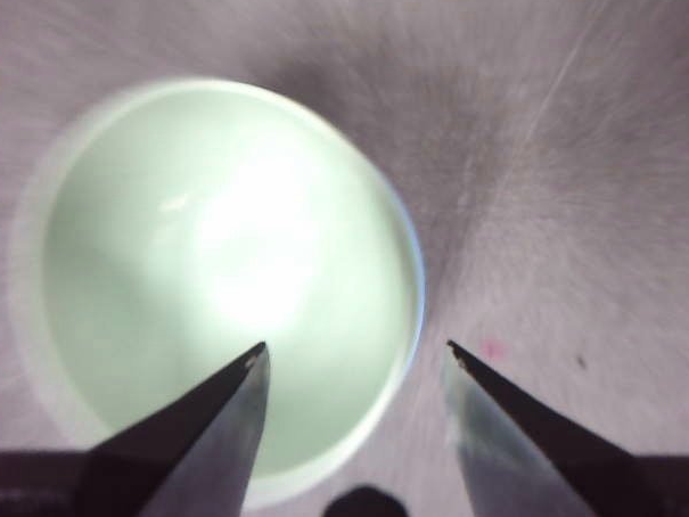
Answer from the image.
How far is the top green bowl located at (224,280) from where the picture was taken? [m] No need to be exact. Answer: 0.23 m
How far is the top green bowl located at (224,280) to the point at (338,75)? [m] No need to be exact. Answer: 0.11 m
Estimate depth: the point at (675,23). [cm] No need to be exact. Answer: 21 cm
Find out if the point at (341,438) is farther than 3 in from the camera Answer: yep
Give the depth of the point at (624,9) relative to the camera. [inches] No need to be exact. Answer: 8 in
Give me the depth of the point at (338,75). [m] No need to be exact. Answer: 0.24 m
